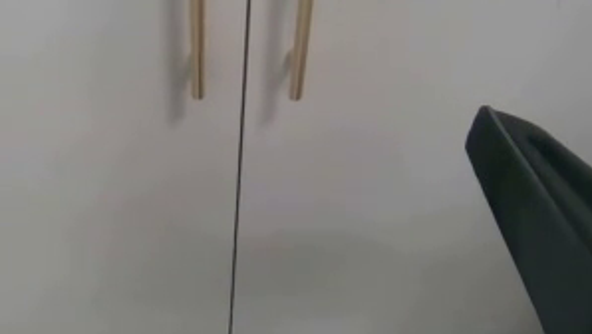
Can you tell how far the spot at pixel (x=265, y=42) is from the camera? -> Approximately 518 millimetres
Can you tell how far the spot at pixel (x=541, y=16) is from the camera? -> Approximately 532 millimetres
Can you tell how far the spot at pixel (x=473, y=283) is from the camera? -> Approximately 771 millimetres
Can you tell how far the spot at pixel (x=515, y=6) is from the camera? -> Approximately 524 millimetres
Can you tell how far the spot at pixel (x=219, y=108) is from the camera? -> Approximately 559 millimetres
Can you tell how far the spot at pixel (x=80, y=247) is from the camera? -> Approximately 663 millimetres
